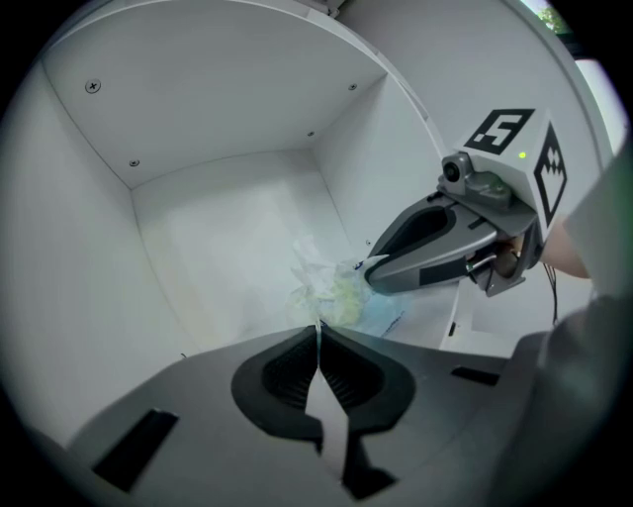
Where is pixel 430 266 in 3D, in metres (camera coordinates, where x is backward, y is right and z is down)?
(-0.088, 0.079, 0.009)

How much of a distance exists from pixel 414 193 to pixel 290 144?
0.275 meters

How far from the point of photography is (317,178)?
34.6cm

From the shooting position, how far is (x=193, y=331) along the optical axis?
7.34 inches

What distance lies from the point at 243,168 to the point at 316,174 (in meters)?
0.174

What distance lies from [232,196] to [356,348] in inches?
11.31

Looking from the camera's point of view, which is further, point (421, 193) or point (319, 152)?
point (319, 152)

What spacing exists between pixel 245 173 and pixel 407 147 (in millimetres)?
292

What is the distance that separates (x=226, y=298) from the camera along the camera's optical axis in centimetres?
22.5

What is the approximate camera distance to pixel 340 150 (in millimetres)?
281

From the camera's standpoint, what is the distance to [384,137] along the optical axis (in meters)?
0.206

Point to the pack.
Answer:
(331, 288)

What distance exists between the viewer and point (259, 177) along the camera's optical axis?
0.269 meters

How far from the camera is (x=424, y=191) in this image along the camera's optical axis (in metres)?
0.201

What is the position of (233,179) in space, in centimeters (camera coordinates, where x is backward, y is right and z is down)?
(-24.1, -15.5, -13.8)

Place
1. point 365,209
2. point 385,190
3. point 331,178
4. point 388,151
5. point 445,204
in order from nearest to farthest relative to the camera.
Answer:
1. point 445,204
2. point 388,151
3. point 385,190
4. point 365,209
5. point 331,178

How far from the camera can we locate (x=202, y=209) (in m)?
0.211

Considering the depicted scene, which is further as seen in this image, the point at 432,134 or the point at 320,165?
the point at 320,165
